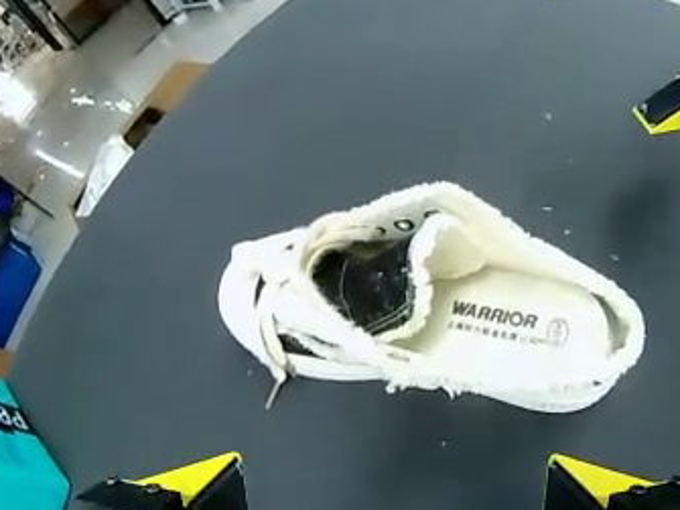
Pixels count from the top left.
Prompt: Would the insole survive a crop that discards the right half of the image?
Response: No.

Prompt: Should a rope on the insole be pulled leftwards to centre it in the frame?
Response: Yes.

